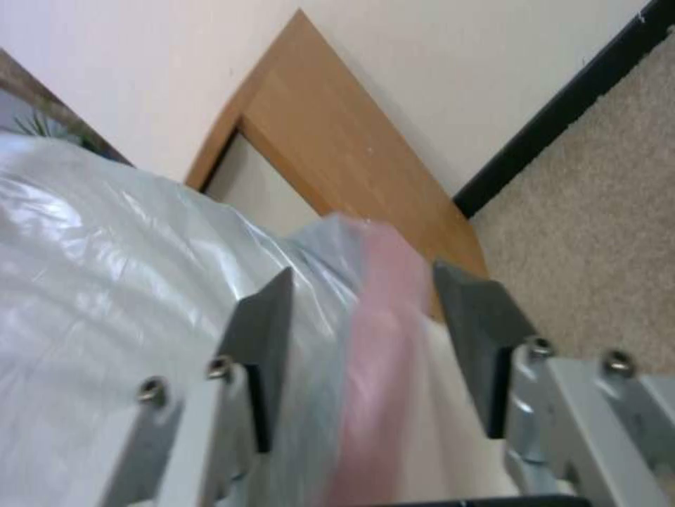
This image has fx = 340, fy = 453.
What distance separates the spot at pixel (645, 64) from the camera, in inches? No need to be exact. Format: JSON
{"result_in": 22}
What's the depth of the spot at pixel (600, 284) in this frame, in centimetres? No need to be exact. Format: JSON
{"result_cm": 45}
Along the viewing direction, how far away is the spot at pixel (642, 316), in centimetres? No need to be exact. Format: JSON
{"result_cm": 40}
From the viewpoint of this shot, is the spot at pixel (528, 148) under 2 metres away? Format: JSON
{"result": true}
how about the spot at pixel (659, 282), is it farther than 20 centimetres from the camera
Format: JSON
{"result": true}
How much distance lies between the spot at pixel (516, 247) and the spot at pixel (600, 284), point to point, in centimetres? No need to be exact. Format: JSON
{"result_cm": 15}
